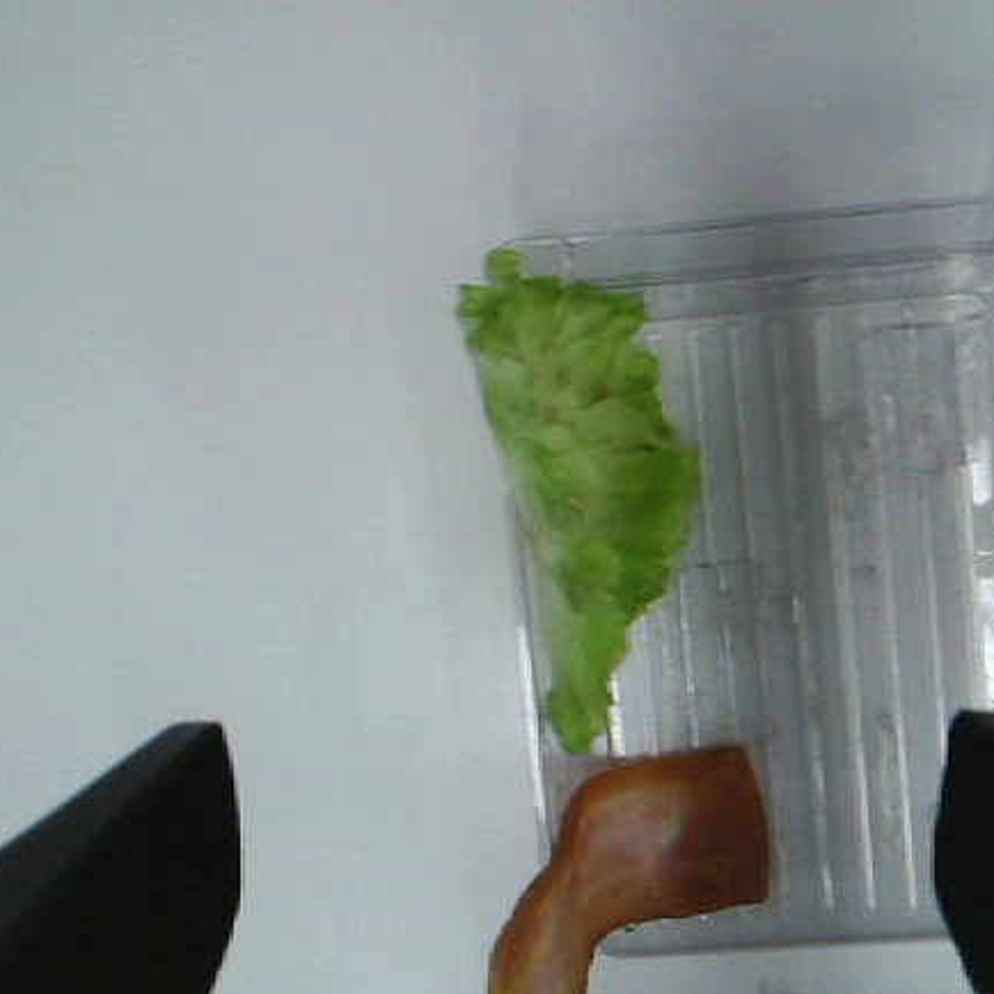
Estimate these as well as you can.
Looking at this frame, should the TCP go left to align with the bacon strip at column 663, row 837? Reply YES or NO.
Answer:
NO
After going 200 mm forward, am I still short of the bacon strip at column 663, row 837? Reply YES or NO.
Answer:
NO
